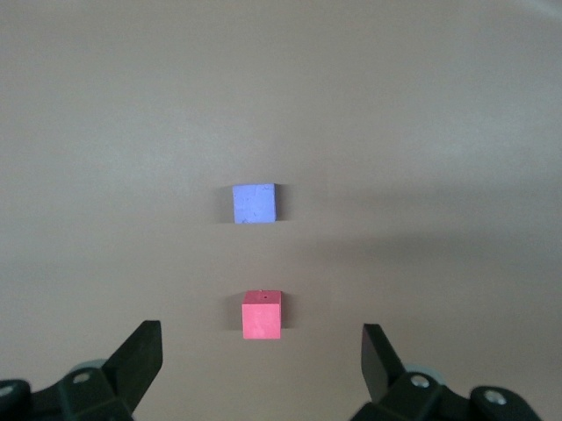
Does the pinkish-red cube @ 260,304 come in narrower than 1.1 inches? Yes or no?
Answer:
no
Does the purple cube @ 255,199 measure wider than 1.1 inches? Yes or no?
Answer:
yes
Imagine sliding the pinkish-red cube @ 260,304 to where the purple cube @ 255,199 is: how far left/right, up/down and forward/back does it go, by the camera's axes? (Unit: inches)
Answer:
left by 0.2, then up by 6.5, then back by 1.0
